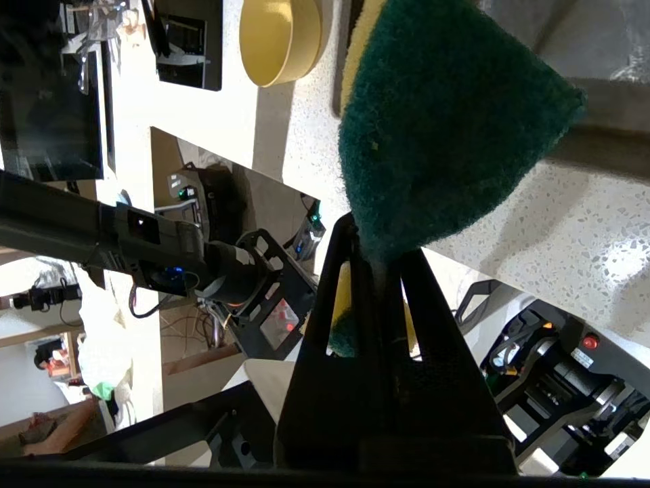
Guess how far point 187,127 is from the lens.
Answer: ~0.841 m
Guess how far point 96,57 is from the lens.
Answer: ~1.109 m
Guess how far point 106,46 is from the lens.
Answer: ~1.115 m
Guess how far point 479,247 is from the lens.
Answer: ~0.361 m
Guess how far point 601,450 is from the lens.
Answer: ~0.963 m
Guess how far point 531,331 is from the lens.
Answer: ~1.006 m
